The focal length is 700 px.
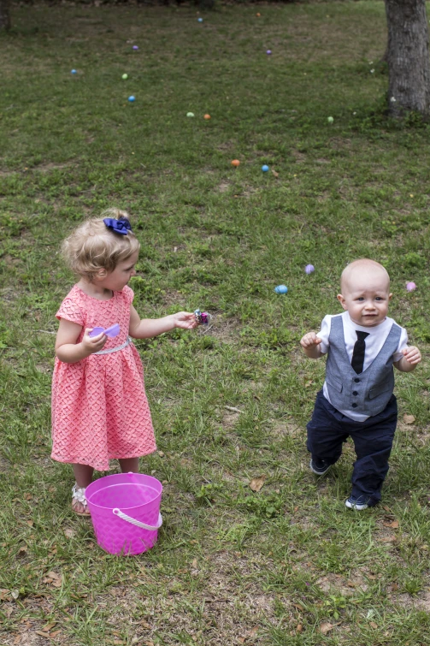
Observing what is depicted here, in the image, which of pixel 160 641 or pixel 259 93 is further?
pixel 259 93

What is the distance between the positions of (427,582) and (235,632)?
0.74 metres

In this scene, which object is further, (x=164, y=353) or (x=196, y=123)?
(x=196, y=123)

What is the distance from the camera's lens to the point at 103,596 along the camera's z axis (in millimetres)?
2491

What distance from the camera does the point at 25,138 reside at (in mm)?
7237

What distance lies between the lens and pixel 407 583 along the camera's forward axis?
250cm

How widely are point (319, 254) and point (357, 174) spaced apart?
1.79 meters

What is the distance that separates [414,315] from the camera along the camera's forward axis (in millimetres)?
4287

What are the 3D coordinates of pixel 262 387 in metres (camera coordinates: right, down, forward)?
(0.25, 0.34, 3.69)

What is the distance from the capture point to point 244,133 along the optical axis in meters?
7.52

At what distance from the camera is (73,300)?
2638 millimetres

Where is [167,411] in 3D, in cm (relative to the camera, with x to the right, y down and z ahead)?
(-24, 44, 348)

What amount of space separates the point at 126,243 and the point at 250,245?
2.65m

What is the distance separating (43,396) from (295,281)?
6.18ft

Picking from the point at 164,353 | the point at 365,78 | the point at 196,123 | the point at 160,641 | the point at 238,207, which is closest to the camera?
the point at 160,641

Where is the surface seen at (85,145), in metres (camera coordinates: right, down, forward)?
(-1.31, -1.78, 7.00)

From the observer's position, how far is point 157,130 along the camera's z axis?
761 centimetres

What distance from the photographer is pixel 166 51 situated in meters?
11.6

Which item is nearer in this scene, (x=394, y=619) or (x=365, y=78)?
(x=394, y=619)

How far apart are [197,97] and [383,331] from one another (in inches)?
273

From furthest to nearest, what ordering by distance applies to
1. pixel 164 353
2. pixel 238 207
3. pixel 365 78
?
1. pixel 365 78
2. pixel 238 207
3. pixel 164 353

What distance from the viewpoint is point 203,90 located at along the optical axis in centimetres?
935

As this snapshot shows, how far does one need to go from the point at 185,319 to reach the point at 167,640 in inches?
46.4
